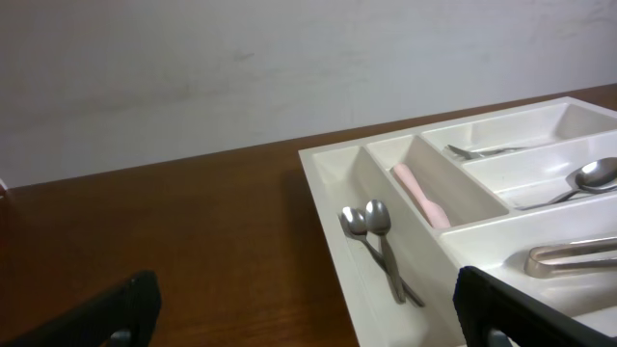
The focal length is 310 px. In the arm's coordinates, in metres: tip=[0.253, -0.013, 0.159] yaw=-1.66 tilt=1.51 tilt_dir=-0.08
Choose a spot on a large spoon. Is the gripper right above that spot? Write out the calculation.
Large spoon: pixel (596, 174)
Going straight down, the gripper lands: below the picture
Offset right in the picture ≈ 0.319 m
Offset up in the picture ≈ 0.249 m
Picture right, in the arm's axes = (cos(yaw), sin(yaw)) = (cos(-1.66), sin(-1.66)) = (-0.089, -0.996)
Picture up, in the arm's axes = (-sin(yaw), cos(yaw)) = (0.996, -0.089)
Move = offset right · picture right + offset up · picture up = 0.319 · (-0.089, -0.996) + 0.249 · (0.996, -0.089) = (0.220, -0.340) m
Target = tip + move = (0.253, -0.013) + (0.220, -0.340) = (0.473, -0.353) m
Distance to move = √(0.220² + (-0.340)²) = 0.405 m
Lined up (within 0.02 m)? 0.405 ≥ 0.02, so no
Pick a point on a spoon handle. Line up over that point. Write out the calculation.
Spoon handle: pixel (388, 254)
Going straight down, the gripper lands: below the picture
Offset right in the picture ≈ 0.061 m
Offset up in the picture ≈ 0.173 m
Picture right, in the arm's axes = (cos(yaw), sin(yaw)) = (cos(-1.66), sin(-1.66)) = (-0.089, -0.996)
Picture up, in the arm's axes = (-sin(yaw), cos(yaw)) = (0.996, -0.089)
Move = offset right · picture right + offset up · picture up = 0.061 · (-0.089, -0.996) + 0.173 · (0.996, -0.089) = (0.167, -0.076) m
Target = tip + move = (0.253, -0.013) + (0.167, -0.076) = (0.420, -0.089) m
Distance to move = √(0.167² + (-0.076)²) = 0.183 m
Already lined up (within 0.02 m)? 0.183 ≥ 0.02, so no
